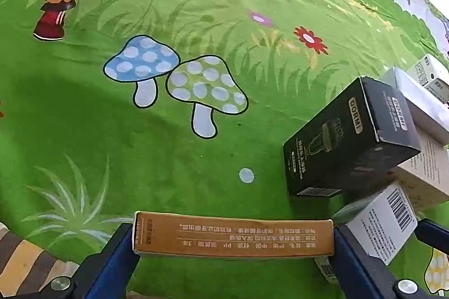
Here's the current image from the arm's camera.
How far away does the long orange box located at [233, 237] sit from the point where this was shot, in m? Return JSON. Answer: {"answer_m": 0.10}
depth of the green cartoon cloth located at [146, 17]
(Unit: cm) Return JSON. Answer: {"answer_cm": 20}
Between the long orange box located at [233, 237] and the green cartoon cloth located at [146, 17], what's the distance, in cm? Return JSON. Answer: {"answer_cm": 19}
